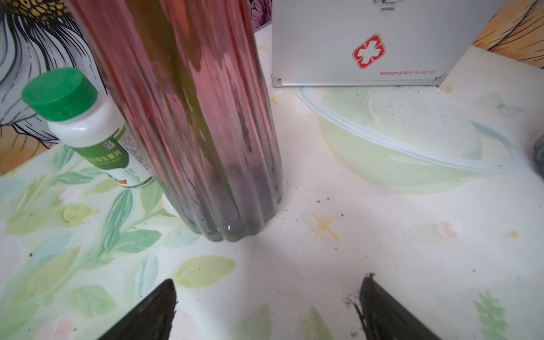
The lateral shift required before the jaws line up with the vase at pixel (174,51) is 40 millimetres left.
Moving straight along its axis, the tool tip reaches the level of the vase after 31 millimetres.
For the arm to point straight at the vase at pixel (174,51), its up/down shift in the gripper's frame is 96 millimetres up.
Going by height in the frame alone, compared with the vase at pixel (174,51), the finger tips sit lower.
